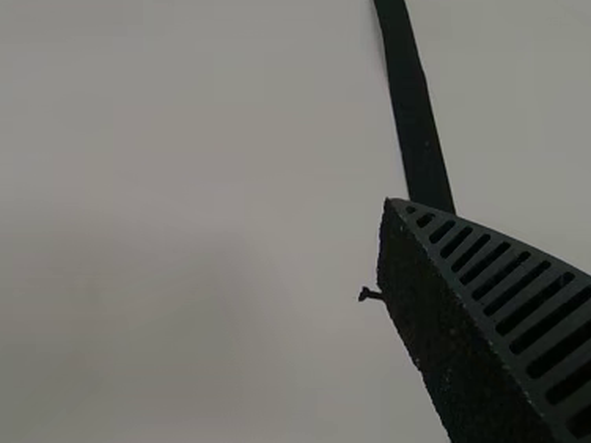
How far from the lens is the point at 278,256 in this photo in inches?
12.76

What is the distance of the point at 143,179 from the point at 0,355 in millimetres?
124

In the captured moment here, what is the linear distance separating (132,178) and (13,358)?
0.398ft

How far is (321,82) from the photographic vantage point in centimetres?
41.1

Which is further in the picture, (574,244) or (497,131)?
(497,131)

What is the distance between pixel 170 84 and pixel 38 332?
18.8 cm

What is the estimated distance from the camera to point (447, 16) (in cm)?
46.7

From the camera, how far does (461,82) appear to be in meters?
0.422

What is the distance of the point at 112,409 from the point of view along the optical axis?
26.5cm

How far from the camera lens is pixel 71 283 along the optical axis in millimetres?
301

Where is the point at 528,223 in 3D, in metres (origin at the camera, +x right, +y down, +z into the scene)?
(0.126, 0.001, 0.355)

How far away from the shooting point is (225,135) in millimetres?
373

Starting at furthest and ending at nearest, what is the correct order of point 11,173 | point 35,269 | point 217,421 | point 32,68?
point 32,68, point 11,173, point 35,269, point 217,421

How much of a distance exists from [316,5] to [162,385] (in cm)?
31.0

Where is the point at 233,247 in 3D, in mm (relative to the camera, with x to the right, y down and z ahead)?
(-33, 14, 325)

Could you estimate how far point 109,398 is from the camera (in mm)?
268

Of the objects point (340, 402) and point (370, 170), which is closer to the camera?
point (340, 402)

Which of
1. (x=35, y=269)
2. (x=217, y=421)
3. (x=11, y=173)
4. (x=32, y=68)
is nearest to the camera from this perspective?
(x=217, y=421)

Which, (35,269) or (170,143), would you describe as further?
(170,143)

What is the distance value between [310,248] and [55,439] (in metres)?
0.155

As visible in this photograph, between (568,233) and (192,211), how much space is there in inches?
8.03

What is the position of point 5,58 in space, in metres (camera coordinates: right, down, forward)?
(-0.196, -0.111, 0.397)

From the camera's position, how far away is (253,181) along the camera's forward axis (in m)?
0.353
